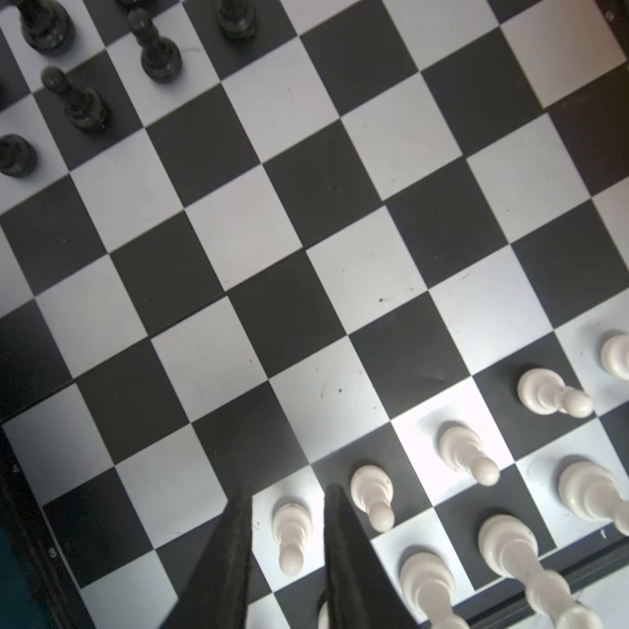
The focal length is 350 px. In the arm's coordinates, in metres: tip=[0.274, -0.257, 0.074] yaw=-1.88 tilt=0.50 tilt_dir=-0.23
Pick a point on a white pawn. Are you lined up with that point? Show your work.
White pawn: at (292, 536)
Where the gripper would land: (291, 446)
Gap right in the picture ~ 0.001 m
Gap up in the picture ~ -0.028 m
Picture right, in the arm's axes = (cos(yaw), sin(yaw)) = (cos(-1.88), sin(-1.88)) = (-0.304, -0.953)
Picture up, in the arm's axes = (-sin(yaw), cos(yaw)) = (0.953, -0.304)
Move = gap right * picture right + gap up * picture up = 0.001 * (-0.304, -0.953) + (-0.028) * (0.953, -0.304) = (-0.027, 0.008) m
New position = tip + move = (0.274, -0.257) + (-0.027, 0.008) = (0.247, -0.249) m
Length of the move = sqrt((-0.027)**2 + 0.008**2) = 0.028 m
Lined up (within 0.02 m)? 0.028 >= 0.02, so no
